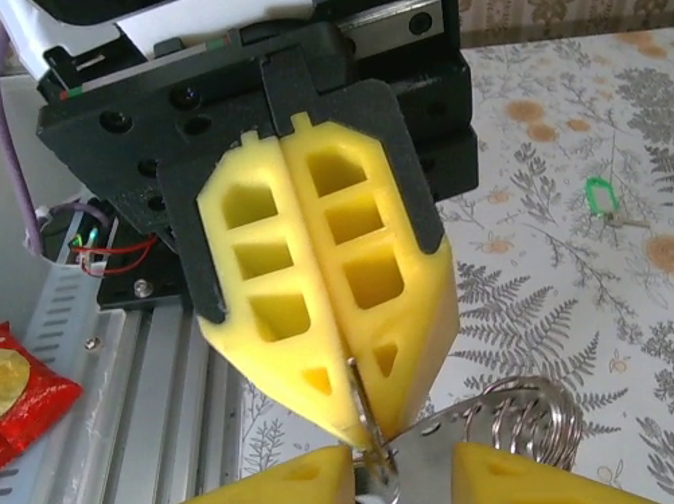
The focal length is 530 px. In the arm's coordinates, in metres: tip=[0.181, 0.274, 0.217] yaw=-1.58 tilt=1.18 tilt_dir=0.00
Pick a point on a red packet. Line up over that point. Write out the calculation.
Red packet: pixel (14, 397)
Spot straight below the gripper: (404, 491)
Offset right in the image ≈ -0.233 m
Offset up in the image ≈ 0.121 m
Image right, in the arm's axes = (cos(yaw), sin(yaw)) = (cos(-1.58), sin(-1.58)) = (-0.009, -1.000)
Image up, in the arm's axes = (-sin(yaw), cos(yaw)) = (1.000, -0.009)
Move = offset right × image right + offset up × image up = -0.233 × (-0.009, -1.000) + 0.121 × (1.000, -0.009) = (0.123, 0.232) m
New position = tip + move = (0.181, 0.274) + (0.123, 0.232) = (0.304, 0.506) m
Distance to move = √(0.123² + 0.232²) = 0.263 m
Already lined up (within 0.02 m)? 0.263 ≥ 0.02, so no
